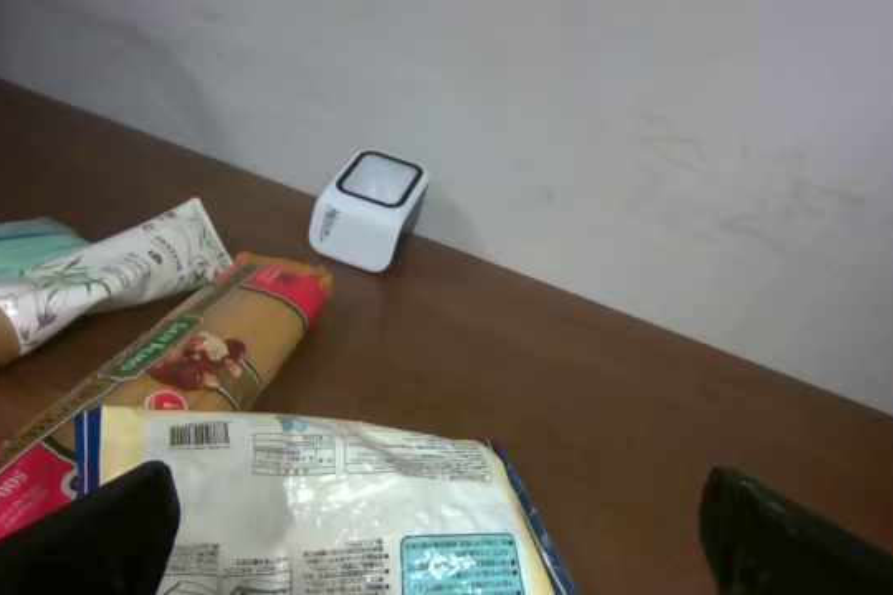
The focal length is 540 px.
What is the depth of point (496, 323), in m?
0.526
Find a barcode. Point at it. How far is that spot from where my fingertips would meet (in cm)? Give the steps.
Where the fingertips would meet: pixel (435, 492), depth ≈ 9.5 cm
Barcode: pixel (207, 432), depth ≈ 25.1 cm
Forward = object depth - fingertip depth = 25.1 - 9.5 = 15.6 cm
Right of the fingertips ≈ -10.7 cm
Down from the fingertips ≈ 2.9 cm
Distance = √(forward² + right² + down²) = √(15.6² + (-10.7)² + 2.9²) = 19.1 cm
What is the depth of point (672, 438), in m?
0.432
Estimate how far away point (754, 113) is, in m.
0.502
